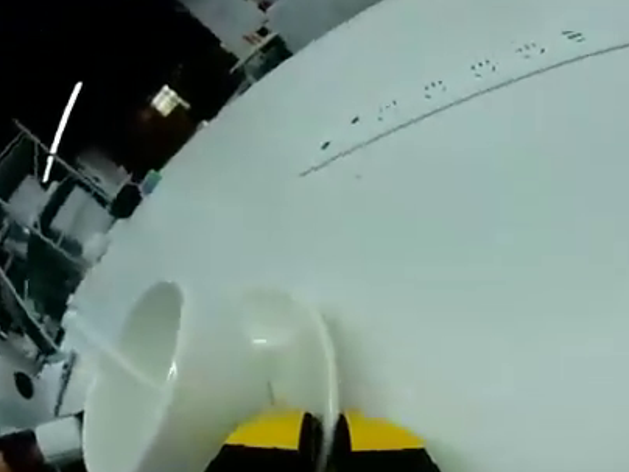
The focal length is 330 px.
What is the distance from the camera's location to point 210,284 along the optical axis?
0.899 ft

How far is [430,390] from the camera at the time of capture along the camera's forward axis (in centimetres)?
10.8

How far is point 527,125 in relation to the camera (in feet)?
0.49

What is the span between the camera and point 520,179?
0.13 m

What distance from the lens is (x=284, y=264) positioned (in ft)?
0.72

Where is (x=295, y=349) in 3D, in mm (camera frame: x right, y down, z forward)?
(-9, 53, 146)

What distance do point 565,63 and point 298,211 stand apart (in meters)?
0.23

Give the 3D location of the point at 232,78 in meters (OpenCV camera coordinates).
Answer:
(-1.404, -2.718, 5.088)

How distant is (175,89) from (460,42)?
546.7cm

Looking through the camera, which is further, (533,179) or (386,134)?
(386,134)

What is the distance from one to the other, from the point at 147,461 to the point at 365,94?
0.33m

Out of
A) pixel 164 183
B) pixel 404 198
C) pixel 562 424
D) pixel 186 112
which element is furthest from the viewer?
pixel 186 112

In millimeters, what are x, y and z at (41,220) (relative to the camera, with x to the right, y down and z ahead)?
(-1990, -155, 1785)

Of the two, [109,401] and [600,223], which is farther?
[109,401]

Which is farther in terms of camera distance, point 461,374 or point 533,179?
point 533,179

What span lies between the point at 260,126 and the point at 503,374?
472 mm

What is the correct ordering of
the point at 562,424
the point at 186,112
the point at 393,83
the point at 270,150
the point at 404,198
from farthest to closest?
the point at 186,112 > the point at 270,150 > the point at 393,83 > the point at 404,198 > the point at 562,424

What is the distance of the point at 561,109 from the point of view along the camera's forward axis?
13.7cm

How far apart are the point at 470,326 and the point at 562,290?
3.9cm

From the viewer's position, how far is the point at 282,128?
405 mm

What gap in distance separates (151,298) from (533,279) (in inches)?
6.71

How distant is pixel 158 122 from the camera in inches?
182.89

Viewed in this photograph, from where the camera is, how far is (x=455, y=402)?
0.323ft
